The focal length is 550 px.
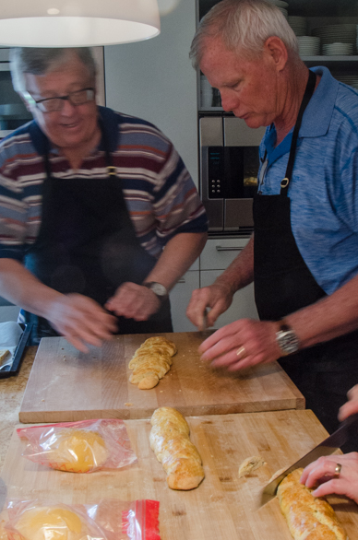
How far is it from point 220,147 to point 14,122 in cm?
112

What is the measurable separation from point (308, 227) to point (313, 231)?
0.02 meters

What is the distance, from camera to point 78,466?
0.95 m

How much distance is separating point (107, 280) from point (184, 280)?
4.11 ft

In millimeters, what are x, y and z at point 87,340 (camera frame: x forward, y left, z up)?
(1314, 220, -169)

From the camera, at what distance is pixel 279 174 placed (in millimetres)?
1429

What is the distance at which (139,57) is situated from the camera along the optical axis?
9.59 feet

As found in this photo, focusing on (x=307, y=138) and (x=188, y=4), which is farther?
(x=188, y=4)

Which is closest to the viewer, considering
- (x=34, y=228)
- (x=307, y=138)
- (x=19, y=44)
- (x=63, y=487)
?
(x=63, y=487)

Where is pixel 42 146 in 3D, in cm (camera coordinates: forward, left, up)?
(171, 42, 39)

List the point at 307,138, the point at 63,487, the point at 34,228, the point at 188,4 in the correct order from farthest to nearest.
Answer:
the point at 188,4 → the point at 34,228 → the point at 307,138 → the point at 63,487

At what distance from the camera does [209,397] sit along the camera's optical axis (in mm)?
1206

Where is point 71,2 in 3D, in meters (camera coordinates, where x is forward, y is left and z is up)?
(0.90, 0.17, 0.43)

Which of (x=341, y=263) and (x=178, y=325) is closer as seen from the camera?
(x=341, y=263)

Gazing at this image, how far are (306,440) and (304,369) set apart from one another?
0.45 metres

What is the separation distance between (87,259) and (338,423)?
3.04 feet

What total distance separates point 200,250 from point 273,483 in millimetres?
1009

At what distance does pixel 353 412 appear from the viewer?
3.15 ft

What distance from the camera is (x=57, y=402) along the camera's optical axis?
1190mm

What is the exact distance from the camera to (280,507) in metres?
0.87

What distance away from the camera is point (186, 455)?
95 centimetres

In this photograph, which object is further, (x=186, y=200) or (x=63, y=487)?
(x=186, y=200)

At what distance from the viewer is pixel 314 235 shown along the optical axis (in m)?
1.37
